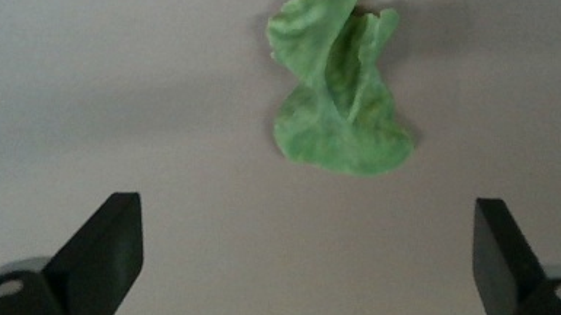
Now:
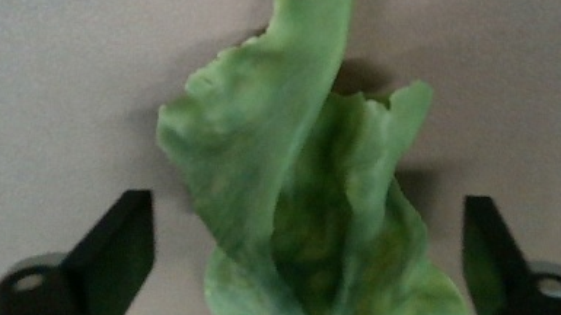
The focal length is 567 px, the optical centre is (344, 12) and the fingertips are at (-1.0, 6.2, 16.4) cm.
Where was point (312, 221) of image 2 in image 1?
[340, 73]
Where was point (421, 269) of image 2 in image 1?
[387, 117]
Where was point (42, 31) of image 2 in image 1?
out of view
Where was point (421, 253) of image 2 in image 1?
[389, 109]
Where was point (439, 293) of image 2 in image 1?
[396, 132]
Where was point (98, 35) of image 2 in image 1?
out of view
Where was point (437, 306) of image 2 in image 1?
[396, 136]
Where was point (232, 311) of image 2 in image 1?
[291, 133]
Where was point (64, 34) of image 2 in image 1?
out of view
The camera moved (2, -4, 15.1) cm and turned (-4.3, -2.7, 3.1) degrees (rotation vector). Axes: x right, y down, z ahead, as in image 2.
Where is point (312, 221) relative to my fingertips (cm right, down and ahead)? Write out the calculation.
Same point in image 1: (340, 73)
Lens distortion: small
With the camera's turn undone = (340, 73) rotated by (4.3, 2.7, -3.1) degrees = (369, 30)
Shift in y = 30 - 221 = -191 px
Pixels from centre = 30 - 12 = 18 px
Depth = (focal length · move down - pixels from centre · move ahead) / shift = (567 · (-4) - 18 · 15.1) / (-191) = (-2268 - 271.8) / (-191) = -2539.8 / (-191) = 13.3 cm
Right of the camera = (x - centre x) · depth / focal length = (312 - 344) · 13.3 / 567 = -0.8 cm
Down from the camera = (y - centre y) · depth / focal length = (221 - 12) · 13.3 / 567 = 4.9 cm
From the fingertips = (right, down, depth) - fingertips = (-0.8, 4.9, 13.3) - (-1.0, 6.2, 16.4) = (0.2, -1.3, -3.1) cm
Between the fingers? maybe
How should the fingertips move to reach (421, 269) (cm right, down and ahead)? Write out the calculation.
Same point in image 1: (387, 117)
Lens distortion: small
With the camera's turn undone = (387, 117) rotated by (4.3, 2.7, -3.1) degrees = (418, 71)
Shift in y = 71 - 269 = -198 px
Pixels from centre = 71 - 12 = 59 px
Depth = (focal length · move down - pixels from centre · move ahead) / shift = (567 · (-4) - 59 · 15.1) / (-198) = (-2268 - 890.9) / (-198) = -3158.9 / (-198) = 16.0 cm
Right of the camera = (x - centre x) · depth / focal length = (421 - 344) · 16.0 / 567 = 2.2 cm
Down from the camera = (y - centre y) · depth / focal length = (269 - 12) · 16.0 / 567 = 7.3 cm
From the fingertips = (right, down, depth) - fingertips = (2.2, 7.3, 16.0) - (-1.0, 6.2, 16.4) = (3.2, 1.1, -0.4) cm
Between the fingers? maybe
